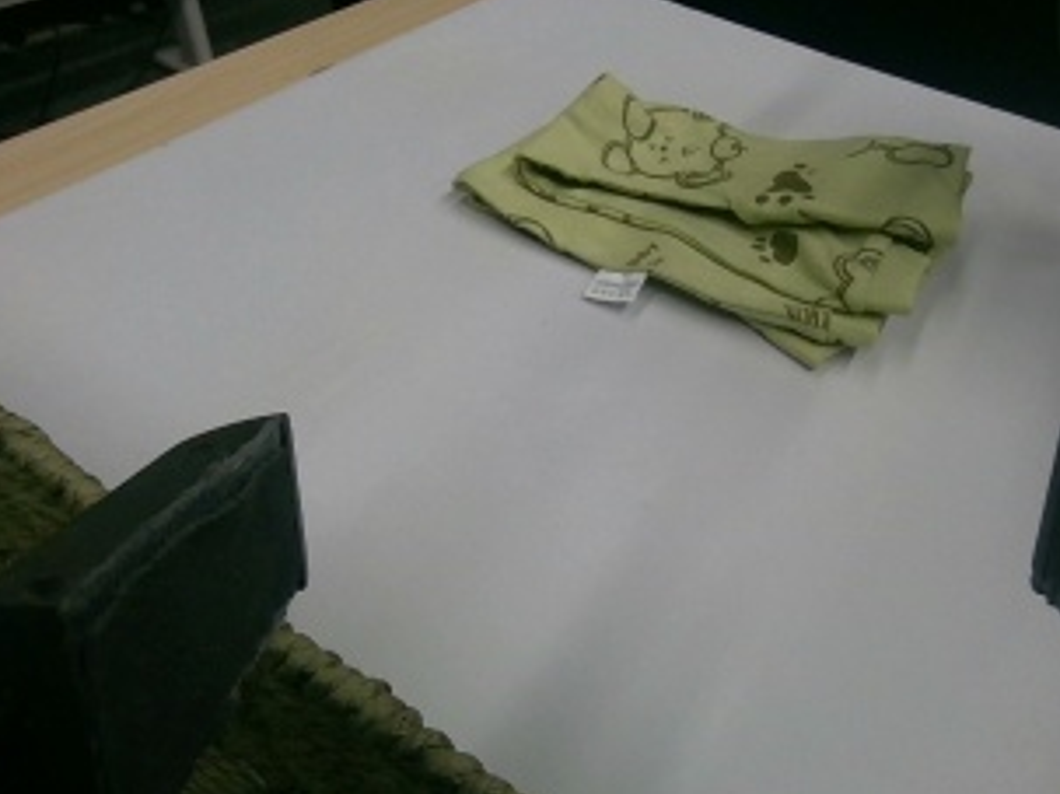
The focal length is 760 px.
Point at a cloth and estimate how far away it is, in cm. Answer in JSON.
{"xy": [795, 229], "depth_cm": 37.8}
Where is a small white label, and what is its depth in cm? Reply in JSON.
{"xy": [613, 288], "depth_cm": 36.2}
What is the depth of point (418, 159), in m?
0.426
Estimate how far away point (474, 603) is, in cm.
25.3
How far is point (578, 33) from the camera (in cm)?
56.0
